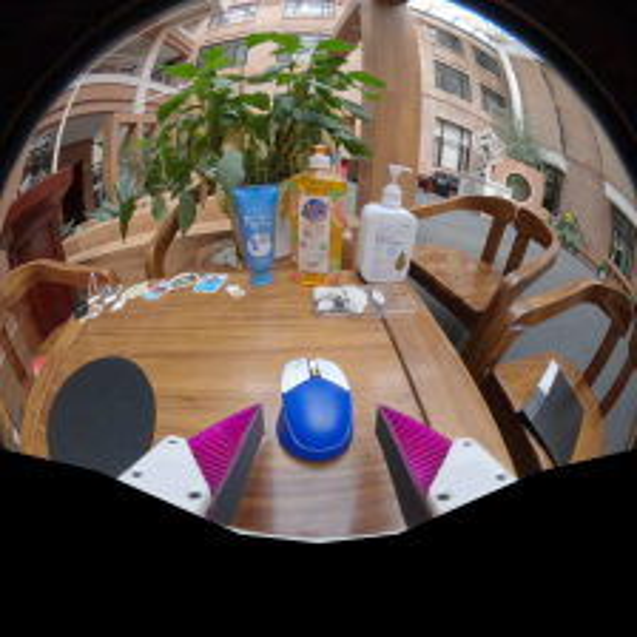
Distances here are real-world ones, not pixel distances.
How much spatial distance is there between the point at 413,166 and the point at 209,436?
5.126 feet

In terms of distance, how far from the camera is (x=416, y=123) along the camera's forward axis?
1.014m

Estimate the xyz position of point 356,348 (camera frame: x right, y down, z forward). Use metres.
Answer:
(0.045, 0.036, 0.290)

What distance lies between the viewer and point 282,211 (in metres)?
0.711

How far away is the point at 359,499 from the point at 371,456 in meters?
0.041

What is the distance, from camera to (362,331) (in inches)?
12.44

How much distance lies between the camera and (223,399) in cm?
22.4

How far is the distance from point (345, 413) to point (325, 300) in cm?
19.2

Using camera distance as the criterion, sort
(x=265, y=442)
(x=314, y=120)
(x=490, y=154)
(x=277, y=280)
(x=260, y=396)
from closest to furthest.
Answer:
(x=265, y=442), (x=260, y=396), (x=277, y=280), (x=314, y=120), (x=490, y=154)

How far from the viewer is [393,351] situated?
0.288 metres

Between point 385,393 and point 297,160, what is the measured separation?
0.740m

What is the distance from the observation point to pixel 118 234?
5.019 ft

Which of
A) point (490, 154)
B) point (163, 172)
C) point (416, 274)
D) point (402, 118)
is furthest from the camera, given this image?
point (490, 154)

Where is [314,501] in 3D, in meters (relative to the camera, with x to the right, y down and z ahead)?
(-0.003, 0.140, 0.151)

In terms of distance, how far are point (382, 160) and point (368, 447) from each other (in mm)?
1440

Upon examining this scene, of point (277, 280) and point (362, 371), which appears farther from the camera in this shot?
point (277, 280)

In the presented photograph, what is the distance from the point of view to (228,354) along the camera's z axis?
27.3 centimetres

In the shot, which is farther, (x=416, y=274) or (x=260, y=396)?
(x=416, y=274)

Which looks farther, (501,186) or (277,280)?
(501,186)

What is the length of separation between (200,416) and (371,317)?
246 millimetres

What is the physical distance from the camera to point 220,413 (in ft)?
0.690

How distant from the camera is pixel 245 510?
139 mm

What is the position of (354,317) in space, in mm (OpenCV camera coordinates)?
(48, -1, 338)
